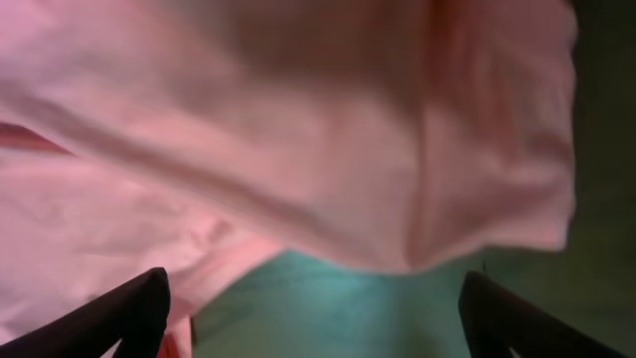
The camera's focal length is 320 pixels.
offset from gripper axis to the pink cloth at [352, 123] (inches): 0.6 right, 1.3 up
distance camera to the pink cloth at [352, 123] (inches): 5.7
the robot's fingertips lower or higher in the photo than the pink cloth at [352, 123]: lower
